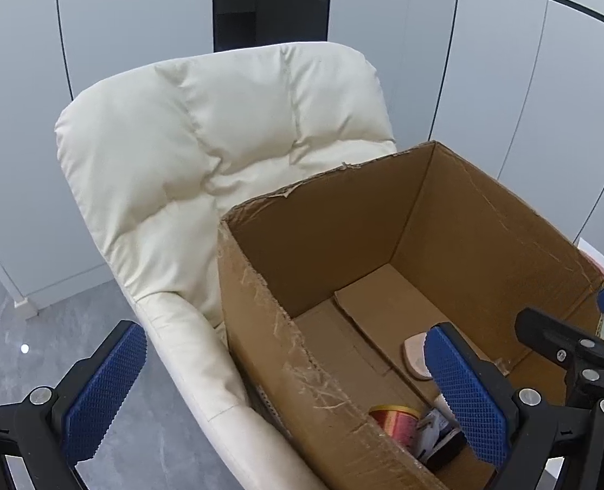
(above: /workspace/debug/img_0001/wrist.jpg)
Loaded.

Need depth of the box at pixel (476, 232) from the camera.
37.0 cm.
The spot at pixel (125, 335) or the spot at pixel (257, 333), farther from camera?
The spot at pixel (257, 333).
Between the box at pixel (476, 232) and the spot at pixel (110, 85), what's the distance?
46.6 cm.
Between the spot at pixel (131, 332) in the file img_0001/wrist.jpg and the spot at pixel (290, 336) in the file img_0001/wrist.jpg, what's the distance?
9.7 cm.
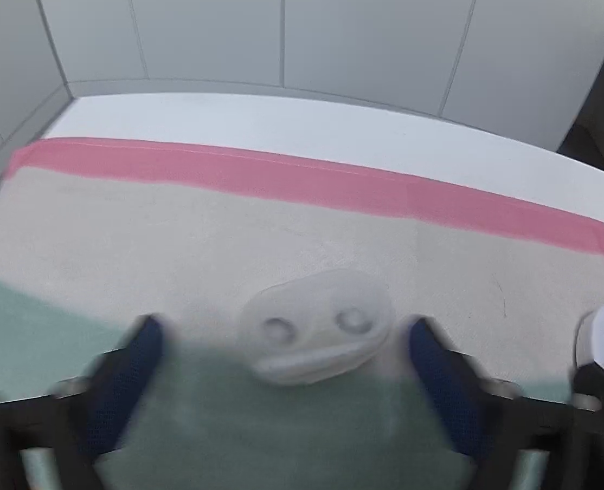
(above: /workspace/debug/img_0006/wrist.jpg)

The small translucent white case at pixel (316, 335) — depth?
11.6 cm.
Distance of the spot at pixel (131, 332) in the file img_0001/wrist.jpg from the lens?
9.5 cm.
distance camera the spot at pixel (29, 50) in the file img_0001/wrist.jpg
43.4 cm.
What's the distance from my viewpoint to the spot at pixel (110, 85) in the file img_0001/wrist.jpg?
29.6 cm.
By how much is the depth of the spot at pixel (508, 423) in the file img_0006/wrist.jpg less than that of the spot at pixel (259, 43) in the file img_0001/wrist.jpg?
71.9 cm.
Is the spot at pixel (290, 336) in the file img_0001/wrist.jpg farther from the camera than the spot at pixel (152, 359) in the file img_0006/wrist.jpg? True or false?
True.
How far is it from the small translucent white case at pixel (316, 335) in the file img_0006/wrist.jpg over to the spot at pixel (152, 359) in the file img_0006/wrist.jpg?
5.8 cm.
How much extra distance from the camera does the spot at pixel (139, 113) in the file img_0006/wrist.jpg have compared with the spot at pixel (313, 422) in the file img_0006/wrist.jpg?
9.3 cm.
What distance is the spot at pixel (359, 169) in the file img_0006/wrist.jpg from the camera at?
17.6 cm.
